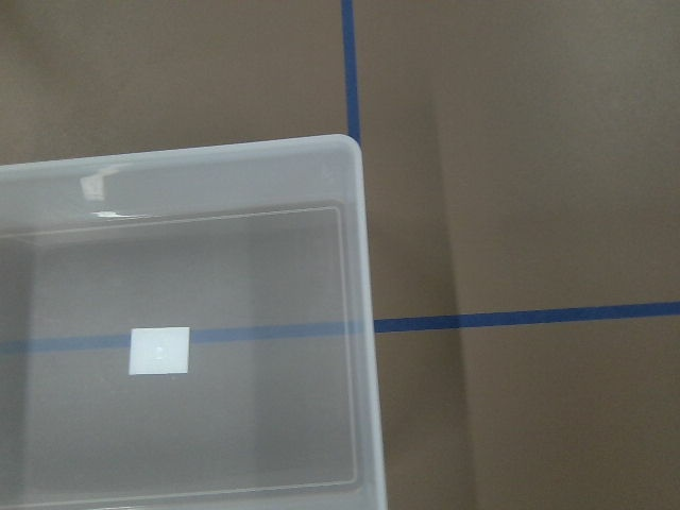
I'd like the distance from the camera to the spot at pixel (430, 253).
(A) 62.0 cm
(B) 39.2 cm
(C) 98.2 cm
B
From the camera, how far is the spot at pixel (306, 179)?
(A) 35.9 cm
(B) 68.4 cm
A
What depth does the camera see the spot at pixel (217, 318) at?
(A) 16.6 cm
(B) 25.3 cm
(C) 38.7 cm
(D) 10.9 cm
C
